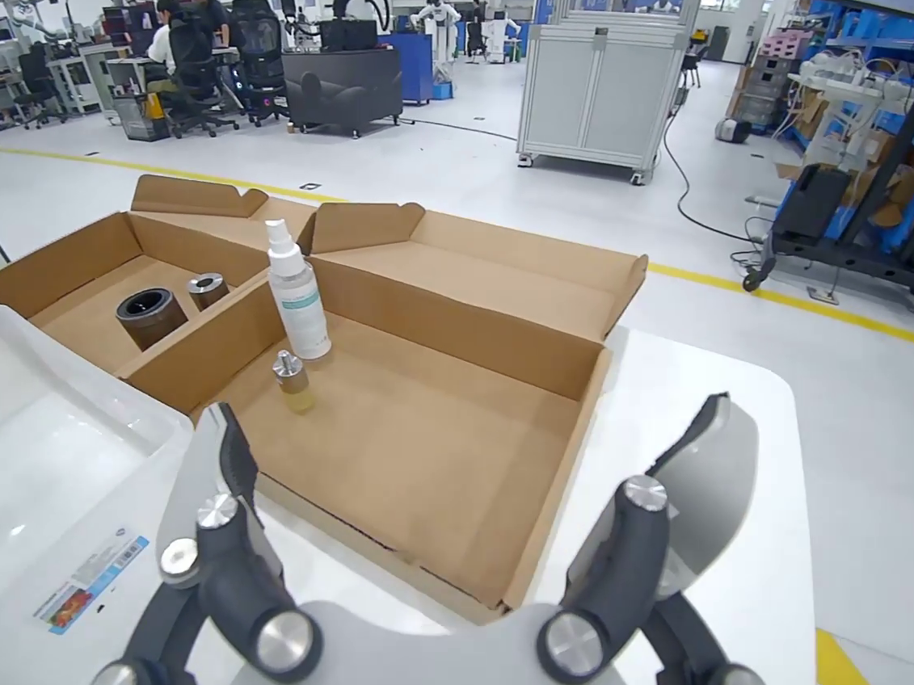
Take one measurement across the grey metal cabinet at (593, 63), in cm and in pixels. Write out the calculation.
Actual span ≈ 96.0 cm
Edge pixels: (529, 53), (678, 76)
Apparent span = √((678 - 529)² + (76 - 53)²) = 151 px
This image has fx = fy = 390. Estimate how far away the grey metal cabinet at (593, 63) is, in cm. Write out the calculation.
Distance = focal length × actual span / apparent span = 390 × 96.0 / 151 = 247.9 cm
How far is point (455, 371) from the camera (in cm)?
38.8
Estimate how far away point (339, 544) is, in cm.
27.2
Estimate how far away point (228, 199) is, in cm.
65.0
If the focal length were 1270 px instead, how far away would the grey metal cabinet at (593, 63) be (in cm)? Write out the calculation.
Distance = focal length × actual span / apparent span = 1270 × 96.0 / 151 = 807.4 cm
